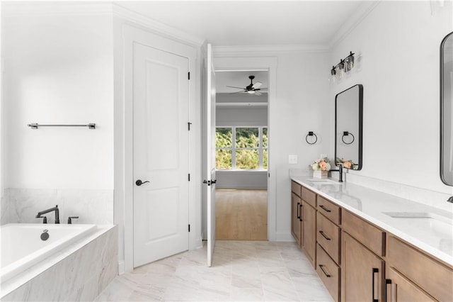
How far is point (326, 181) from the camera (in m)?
2.756
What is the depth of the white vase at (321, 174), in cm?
299.4
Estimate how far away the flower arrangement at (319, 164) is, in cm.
301.4
